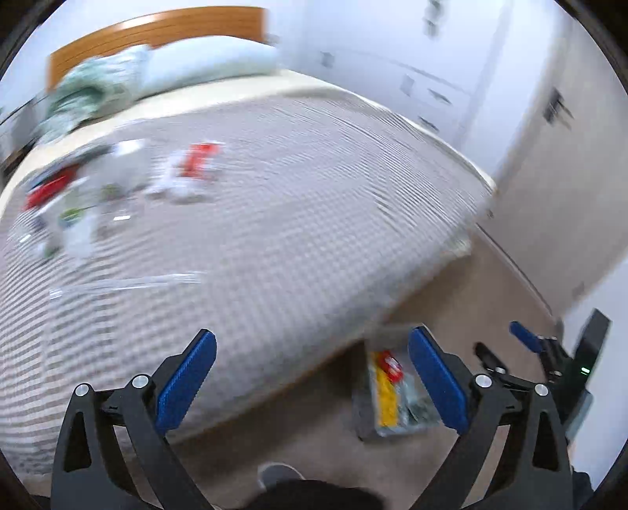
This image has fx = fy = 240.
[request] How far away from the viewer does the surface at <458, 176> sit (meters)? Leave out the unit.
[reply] 0.553
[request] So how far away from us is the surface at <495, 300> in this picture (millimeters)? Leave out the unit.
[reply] 910
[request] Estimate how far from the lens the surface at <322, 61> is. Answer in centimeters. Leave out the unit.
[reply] 153.4
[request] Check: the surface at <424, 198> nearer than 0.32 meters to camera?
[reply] No
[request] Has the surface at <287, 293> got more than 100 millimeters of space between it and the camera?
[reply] Yes
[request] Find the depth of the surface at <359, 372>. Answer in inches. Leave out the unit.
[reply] 23.4
